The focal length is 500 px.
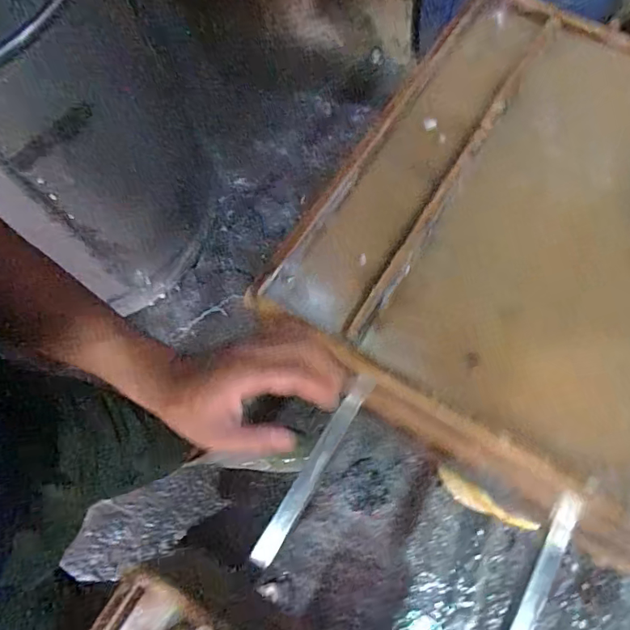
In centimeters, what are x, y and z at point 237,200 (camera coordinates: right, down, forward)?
(-19.6, -31.0, 138.1)

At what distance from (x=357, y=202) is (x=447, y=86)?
193mm

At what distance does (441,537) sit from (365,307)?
0.933m

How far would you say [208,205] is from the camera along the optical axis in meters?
1.294

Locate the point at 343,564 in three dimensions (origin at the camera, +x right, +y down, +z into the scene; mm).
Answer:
(78, 593, 1195)

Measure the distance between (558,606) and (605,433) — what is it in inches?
38.26

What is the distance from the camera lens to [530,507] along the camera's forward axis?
3.791 feet

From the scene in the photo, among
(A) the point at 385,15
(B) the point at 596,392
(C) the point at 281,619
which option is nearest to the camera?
(B) the point at 596,392

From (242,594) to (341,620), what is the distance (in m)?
0.234

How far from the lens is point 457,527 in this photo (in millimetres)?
1209

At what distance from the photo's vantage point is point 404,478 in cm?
123.7

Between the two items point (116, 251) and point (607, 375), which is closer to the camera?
point (607, 375)

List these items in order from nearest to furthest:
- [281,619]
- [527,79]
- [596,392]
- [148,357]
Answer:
[148,357], [596,392], [527,79], [281,619]

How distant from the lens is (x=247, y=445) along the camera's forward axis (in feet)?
1.349

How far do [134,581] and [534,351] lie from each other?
50.3 cm

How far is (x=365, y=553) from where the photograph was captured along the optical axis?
119.7 centimetres

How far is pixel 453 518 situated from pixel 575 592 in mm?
338

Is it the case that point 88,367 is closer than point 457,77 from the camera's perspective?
Yes

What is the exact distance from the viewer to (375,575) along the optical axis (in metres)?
1.176

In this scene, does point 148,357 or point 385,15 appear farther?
point 385,15

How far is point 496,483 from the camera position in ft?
3.966

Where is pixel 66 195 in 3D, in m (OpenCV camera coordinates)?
(-0.455, -0.227, 1.014)

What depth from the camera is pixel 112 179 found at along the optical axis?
1.069m
